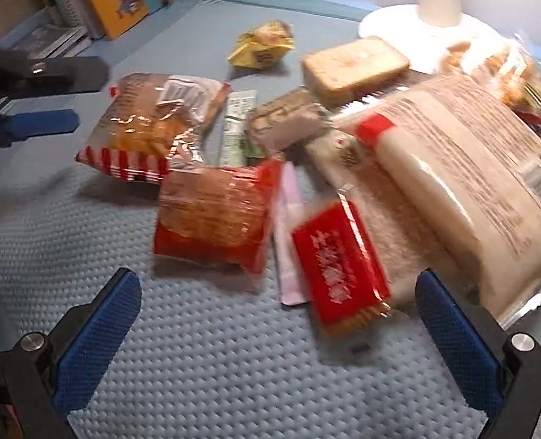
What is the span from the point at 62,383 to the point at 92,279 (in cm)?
15.9

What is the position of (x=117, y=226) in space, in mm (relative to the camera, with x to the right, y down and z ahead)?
(-108, 7, 225)

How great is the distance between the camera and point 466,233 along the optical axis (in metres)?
0.119

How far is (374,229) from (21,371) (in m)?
0.152

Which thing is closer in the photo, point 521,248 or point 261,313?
point 521,248

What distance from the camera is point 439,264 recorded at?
0.142m

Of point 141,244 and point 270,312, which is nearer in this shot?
point 270,312

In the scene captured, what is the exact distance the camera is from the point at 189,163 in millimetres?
193

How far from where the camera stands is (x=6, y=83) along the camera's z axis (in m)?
0.095

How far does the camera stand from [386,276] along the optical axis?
0.149 meters

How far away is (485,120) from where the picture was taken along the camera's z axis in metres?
0.145

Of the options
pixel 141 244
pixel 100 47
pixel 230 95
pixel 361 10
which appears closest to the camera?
pixel 141 244

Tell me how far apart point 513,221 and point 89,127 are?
35.5 centimetres

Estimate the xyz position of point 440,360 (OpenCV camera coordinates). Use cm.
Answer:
(8.2, 7.2, 14.3)

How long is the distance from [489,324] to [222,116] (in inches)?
9.77

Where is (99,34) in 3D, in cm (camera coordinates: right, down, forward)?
(-29.8, -30.5, 46.5)

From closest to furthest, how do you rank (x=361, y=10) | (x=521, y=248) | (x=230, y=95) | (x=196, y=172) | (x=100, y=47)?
1. (x=521, y=248)
2. (x=196, y=172)
3. (x=230, y=95)
4. (x=361, y=10)
5. (x=100, y=47)

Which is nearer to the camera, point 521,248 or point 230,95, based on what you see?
point 521,248

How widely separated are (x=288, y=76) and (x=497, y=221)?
0.750 feet

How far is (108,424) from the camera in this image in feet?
0.485

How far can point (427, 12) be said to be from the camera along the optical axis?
272mm

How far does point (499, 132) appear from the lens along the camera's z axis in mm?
140
